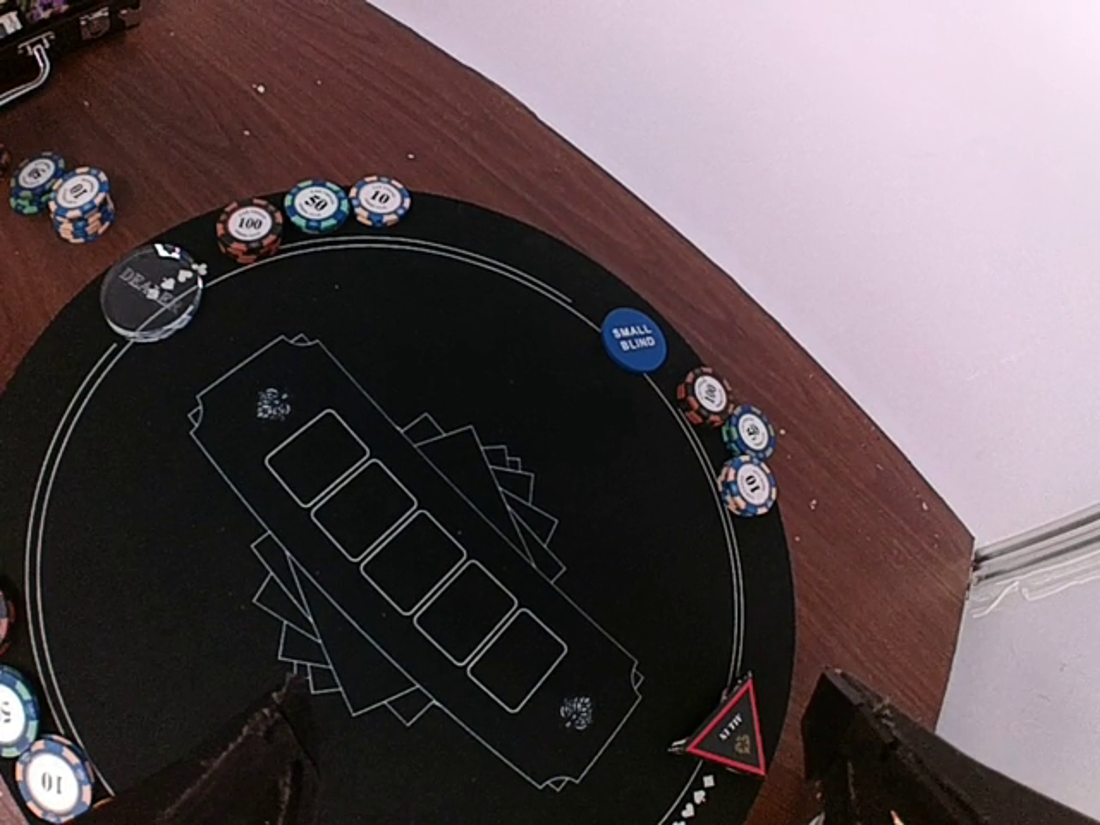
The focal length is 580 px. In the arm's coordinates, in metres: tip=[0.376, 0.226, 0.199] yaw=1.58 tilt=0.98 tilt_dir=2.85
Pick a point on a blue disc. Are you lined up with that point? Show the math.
Blue disc: at (636, 344)
Going straight down, the gripper lands at: (412, 704)
Offset right in the picture ~ 0.128 m
Offset up in the picture ~ 0.224 m
Picture right, in the arm's axes = (cos(yaw), sin(yaw)) = (cos(1.58), sin(1.58)) = (-0.009, 1.000)
Picture up, in the arm's axes = (-sin(yaw), cos(yaw)) = (-1.000, -0.009)
Move = offset right * picture right + offset up * picture up = 0.128 * (-0.009, 1.000) + 0.224 * (-1.000, -0.009) = (-0.225, 0.126) m
New position = tip + move = (0.376, 0.226) + (-0.225, 0.126) = (0.151, 0.352) m
Length of the move = sqrt((-0.225)**2 + 0.126**2) = 0.258 m
Lined up (within 0.02 m)? 0.258 >= 0.02, so no
